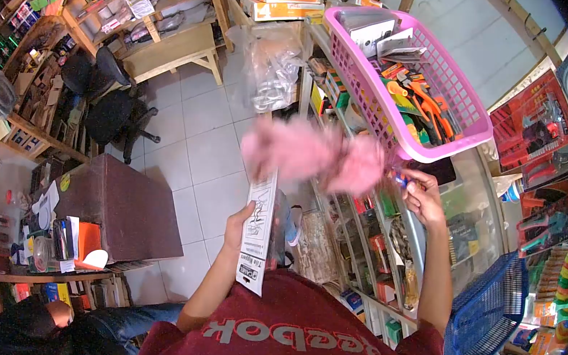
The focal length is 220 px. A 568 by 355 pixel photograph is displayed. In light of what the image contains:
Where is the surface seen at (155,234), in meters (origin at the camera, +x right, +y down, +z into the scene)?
(-0.760, 0.336, 1.122)

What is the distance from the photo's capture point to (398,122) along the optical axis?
31.4 cm

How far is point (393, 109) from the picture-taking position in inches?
12.72

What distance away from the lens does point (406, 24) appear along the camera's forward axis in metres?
0.44

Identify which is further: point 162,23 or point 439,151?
point 162,23

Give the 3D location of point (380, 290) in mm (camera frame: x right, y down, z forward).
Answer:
(395, 441, 736)

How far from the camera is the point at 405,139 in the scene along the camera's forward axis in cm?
31.1

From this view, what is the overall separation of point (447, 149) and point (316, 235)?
1.00m

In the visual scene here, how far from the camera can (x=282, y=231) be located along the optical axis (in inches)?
28.64

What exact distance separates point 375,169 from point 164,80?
7.215 feet

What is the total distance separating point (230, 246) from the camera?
1.227 ft

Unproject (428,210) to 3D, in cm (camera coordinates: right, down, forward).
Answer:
(28.1, 6.0, 35.9)

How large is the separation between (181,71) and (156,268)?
1829mm

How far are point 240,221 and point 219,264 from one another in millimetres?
96

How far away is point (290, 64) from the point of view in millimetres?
801

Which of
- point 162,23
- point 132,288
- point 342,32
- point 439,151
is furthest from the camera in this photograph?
point 162,23

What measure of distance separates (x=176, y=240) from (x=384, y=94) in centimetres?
143.4

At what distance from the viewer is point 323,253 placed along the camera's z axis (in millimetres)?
1191

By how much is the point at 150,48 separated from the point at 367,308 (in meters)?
2.49

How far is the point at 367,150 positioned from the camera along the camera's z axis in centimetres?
30.0

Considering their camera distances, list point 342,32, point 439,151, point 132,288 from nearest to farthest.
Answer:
point 439,151
point 342,32
point 132,288

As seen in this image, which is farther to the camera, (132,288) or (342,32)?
(132,288)
